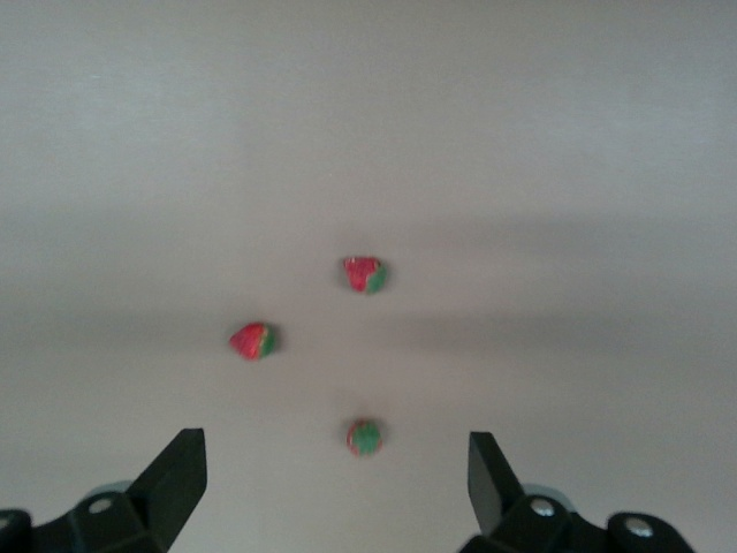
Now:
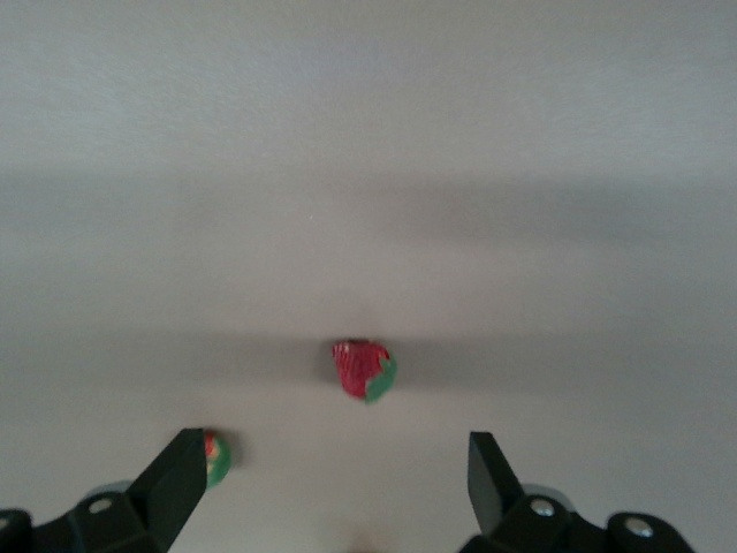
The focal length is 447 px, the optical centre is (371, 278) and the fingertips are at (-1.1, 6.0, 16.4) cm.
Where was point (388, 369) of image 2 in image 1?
[380, 271]
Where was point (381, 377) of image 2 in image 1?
[375, 275]
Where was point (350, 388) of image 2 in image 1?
[356, 282]
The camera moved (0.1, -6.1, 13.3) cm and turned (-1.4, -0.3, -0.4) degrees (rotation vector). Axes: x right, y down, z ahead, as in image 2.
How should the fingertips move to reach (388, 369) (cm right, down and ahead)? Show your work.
In image 1: (380, 271)
Lens distortion: small
Corrected for the turn = (380, 271) rotated by (1.4, 0.3, 0.4) degrees = (382, 260)
Shift in y = 260 − 369 = -109 px
Pixels from centre = 260 − 278 = -18 px
Depth = (focal length × move down − pixels from centre × move ahead) / shift = (447 × (-6.1) − (-18) × 13.3) / (-109) = (-2726.7 − (-239.4)) / (-109) = -2487.3 / (-109) = 22.8 cm
Right of the camera = (x − centre x) × depth / focal length = (388 − 371) × 22.8 / 447 = 0.9 cm
Down from the camera = (y − centre y) × depth / focal length = (369 − 278) × 22.8 / 447 = 4.6 cm
Offset = (right, down, depth) − fingertips = (0.9, 4.6, 22.8) − (-1.1, 6.0, 16.4) = (2.0, -1.4, 6.4) cm
Would closing now pinch that exact spot? no
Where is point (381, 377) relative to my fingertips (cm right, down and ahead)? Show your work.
In image 1: (375, 275)
Lens distortion: small
Corrected for the turn = (375, 275) rotated by (1.4, 0.3, 0.4) degrees = (377, 264)
Shift in y = 264 − 377 = -113 px
Pixels from centre = 264 − 278 = -14 px
Depth = (focal length × move down − pixels from centre × move ahead) / shift = (447 × (-6.1) − (-14) × 13.3) / (-113) = (-2726.7 − (-186.2)) / (-113) = -2540.5 / (-113) = 22.5 cm
Right of the camera = (x − centre x) × depth / focal length = (381 − 371) × 22.5 / 447 = 0.5 cm
Down from the camera = (y − centre y) × depth / focal length = (377 − 278) × 22.5 / 447 = 5.0 cm
Offset = (right, down, depth) − fingertips = (0.5, 5.0, 22.5) − (-1.1, 6.0, 16.4) = (1.6, -1.0, 6.1) cm
Would closing now pinch that exact spot? no
